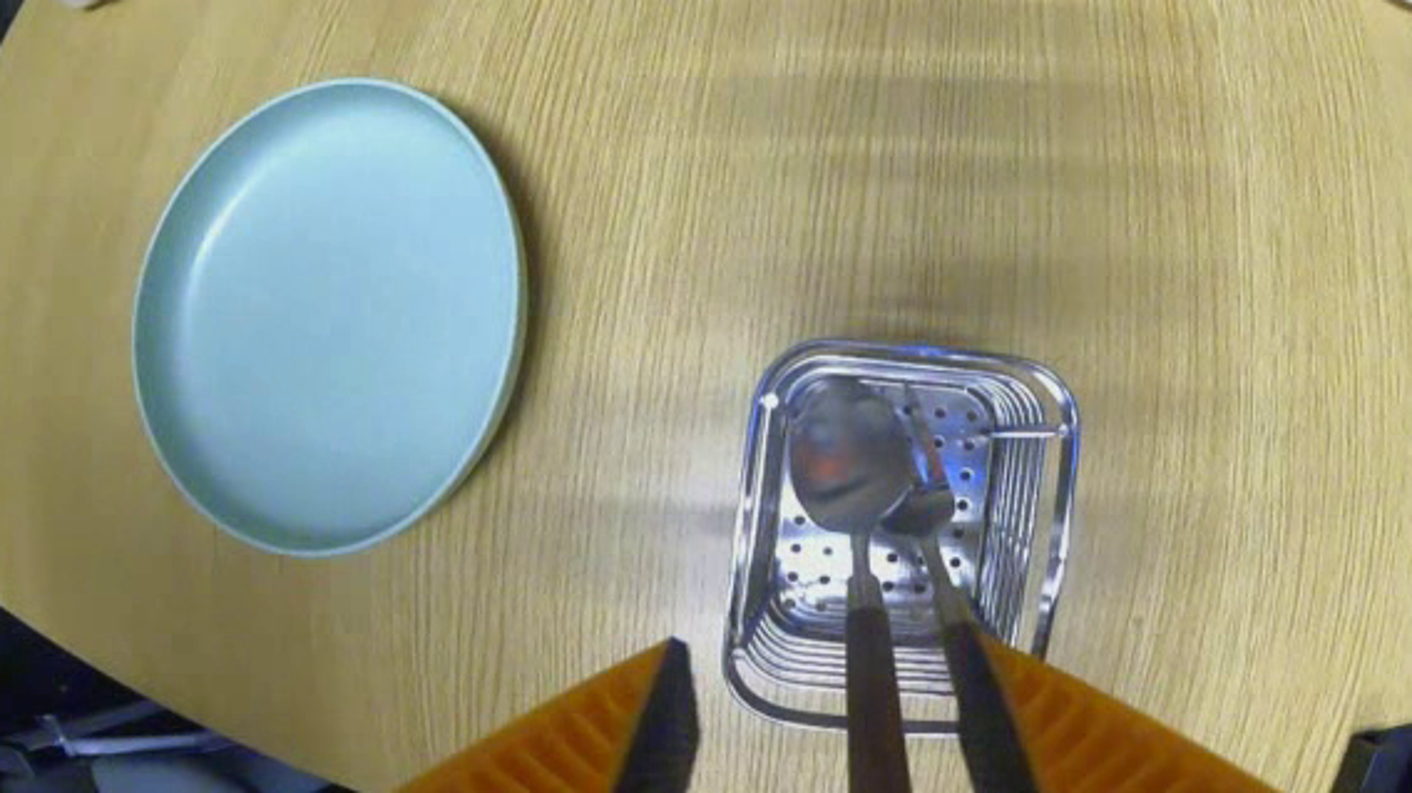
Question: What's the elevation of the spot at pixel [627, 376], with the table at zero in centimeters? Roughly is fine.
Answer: 0

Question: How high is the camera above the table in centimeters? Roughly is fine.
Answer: 28

